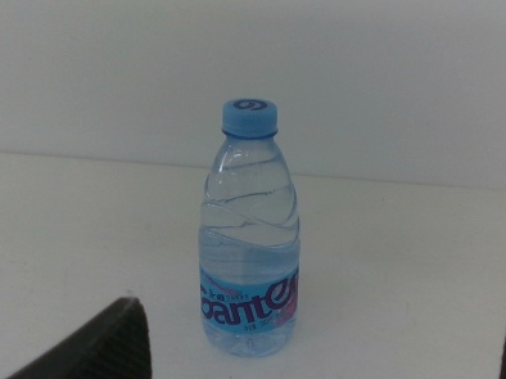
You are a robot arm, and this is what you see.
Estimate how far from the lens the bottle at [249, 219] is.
Approx. 34 centimetres.
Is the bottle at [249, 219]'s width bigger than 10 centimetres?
No.
